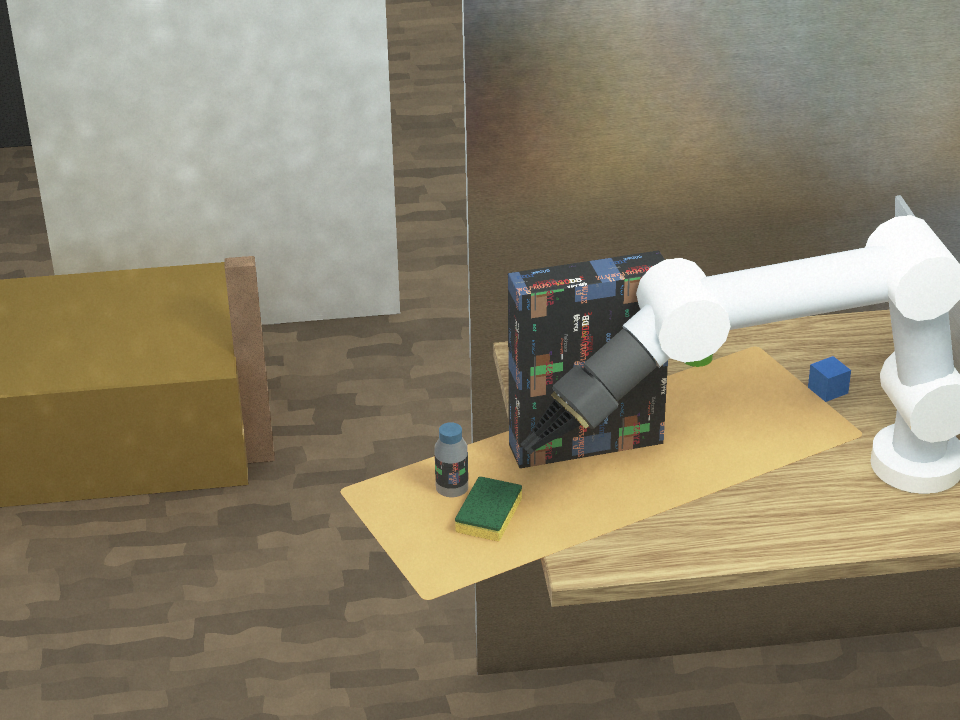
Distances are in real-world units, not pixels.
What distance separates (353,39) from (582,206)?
1.295 metres

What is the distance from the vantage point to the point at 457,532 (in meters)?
2.345

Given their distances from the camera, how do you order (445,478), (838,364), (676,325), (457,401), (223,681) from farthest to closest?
1. (457,401)
2. (223,681)
3. (838,364)
4. (445,478)
5. (676,325)

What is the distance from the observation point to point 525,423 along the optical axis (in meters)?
2.412

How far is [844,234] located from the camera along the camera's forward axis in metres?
2.937

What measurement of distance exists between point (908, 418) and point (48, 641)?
6.088 ft

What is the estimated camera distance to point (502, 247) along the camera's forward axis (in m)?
2.869

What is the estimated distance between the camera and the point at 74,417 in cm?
371.0

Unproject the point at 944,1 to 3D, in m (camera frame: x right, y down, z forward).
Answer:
(0.694, -0.536, 2.721)

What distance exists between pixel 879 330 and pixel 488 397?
672mm

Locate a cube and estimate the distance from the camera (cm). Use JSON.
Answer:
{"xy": [829, 378], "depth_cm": 254.6}

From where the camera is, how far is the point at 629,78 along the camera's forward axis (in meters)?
2.728

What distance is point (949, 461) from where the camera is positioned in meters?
2.398

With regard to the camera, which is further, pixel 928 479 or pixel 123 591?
pixel 123 591

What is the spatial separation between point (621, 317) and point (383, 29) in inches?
70.52

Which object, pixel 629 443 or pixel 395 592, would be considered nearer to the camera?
pixel 629 443

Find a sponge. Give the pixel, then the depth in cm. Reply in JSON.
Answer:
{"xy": [488, 508], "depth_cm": 234.9}

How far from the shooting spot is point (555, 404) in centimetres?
232.2

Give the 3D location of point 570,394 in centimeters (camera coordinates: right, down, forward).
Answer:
(11.3, 4.3, 226.5)
